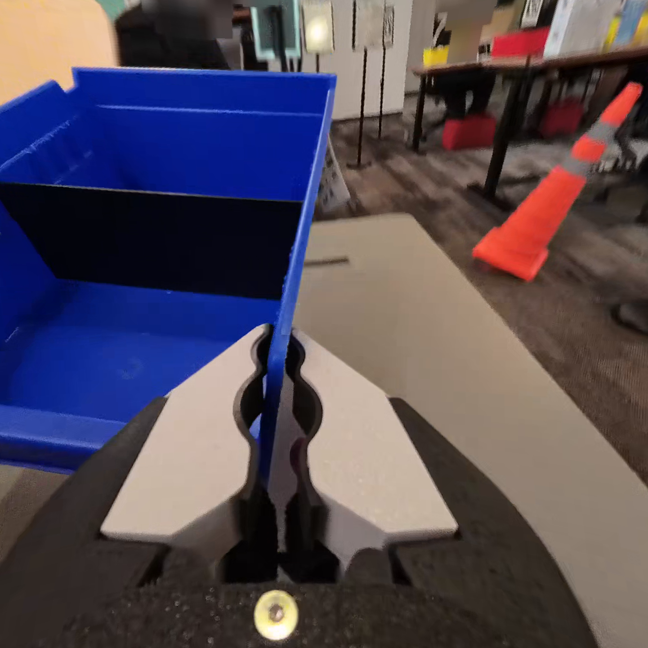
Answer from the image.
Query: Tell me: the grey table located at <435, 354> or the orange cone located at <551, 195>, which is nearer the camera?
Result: the grey table
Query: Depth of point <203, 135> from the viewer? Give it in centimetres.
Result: ~31.5 centimetres
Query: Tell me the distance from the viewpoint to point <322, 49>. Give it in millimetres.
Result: ~3297 millimetres
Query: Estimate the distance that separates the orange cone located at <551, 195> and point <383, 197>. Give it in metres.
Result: ~1.458 metres
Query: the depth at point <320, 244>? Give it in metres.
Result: ~0.607 metres
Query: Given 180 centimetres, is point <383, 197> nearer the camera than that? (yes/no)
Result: no
